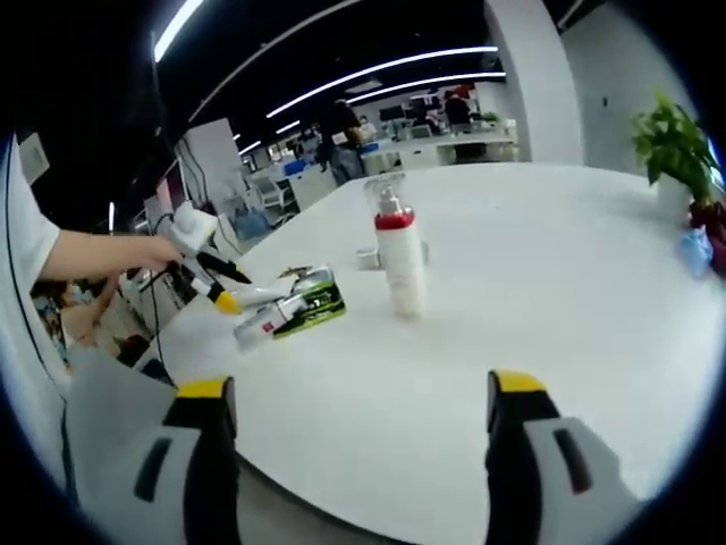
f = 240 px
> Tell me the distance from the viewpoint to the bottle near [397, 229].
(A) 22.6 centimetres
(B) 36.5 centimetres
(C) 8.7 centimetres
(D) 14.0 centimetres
A
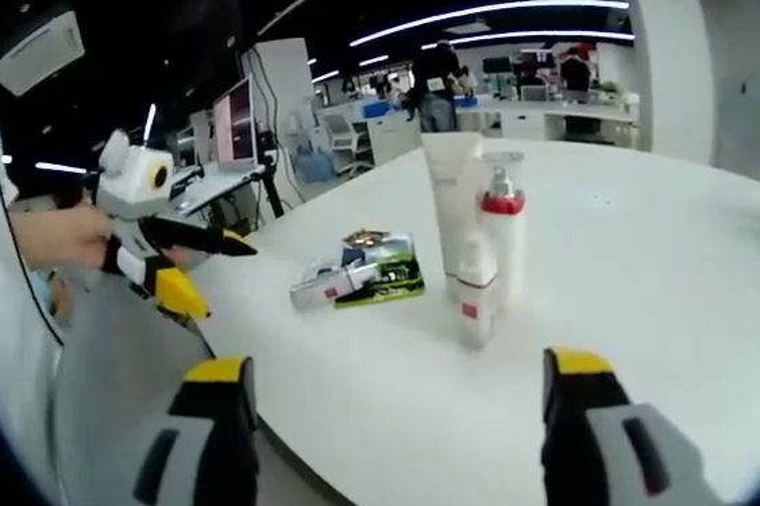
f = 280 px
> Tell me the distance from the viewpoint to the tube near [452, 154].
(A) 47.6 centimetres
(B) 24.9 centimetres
B
